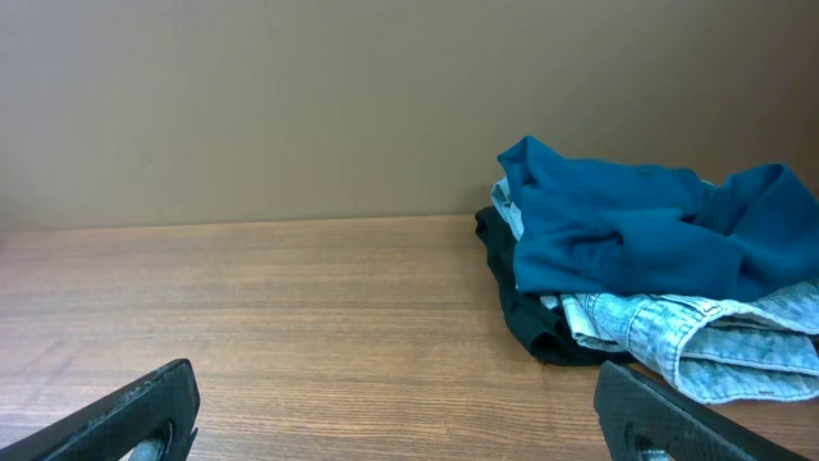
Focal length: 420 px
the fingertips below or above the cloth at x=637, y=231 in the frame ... below
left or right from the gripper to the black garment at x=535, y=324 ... right
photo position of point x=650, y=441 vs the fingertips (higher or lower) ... lower
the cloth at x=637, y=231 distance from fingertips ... 0.276 meters
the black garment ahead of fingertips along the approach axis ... 0.211 meters
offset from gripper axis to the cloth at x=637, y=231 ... right: 0.172 meters / down: 0.058 meters
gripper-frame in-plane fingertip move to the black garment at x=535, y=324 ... right: 0.107 meters / down: 0.145 meters
